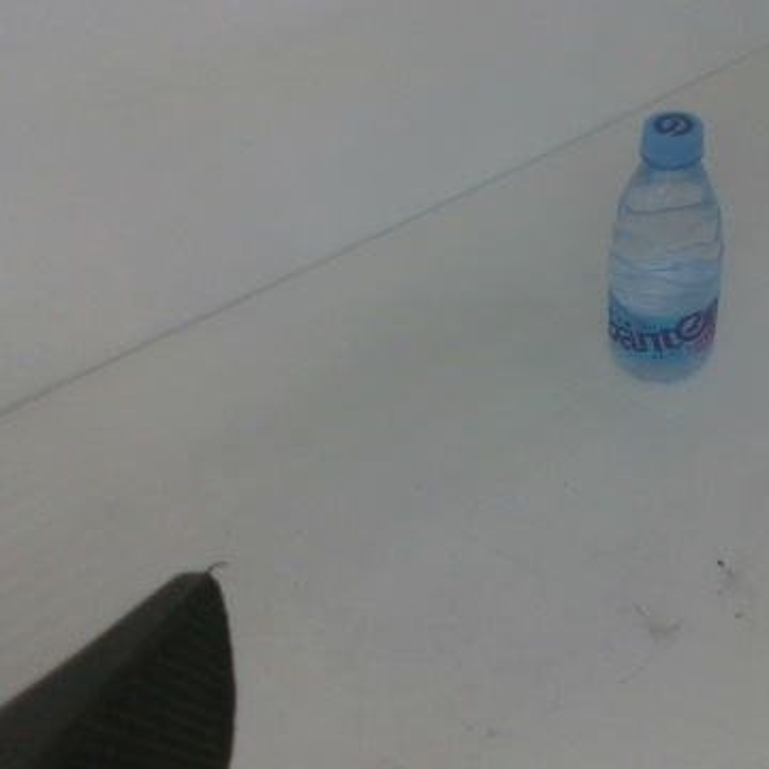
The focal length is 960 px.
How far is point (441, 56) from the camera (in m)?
0.66
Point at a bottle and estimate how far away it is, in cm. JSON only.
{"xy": [669, 225], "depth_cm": 50.6}
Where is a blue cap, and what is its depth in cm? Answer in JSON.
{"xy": [673, 129], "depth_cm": 48.2}
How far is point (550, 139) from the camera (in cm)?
76.9
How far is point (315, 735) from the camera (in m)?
0.46
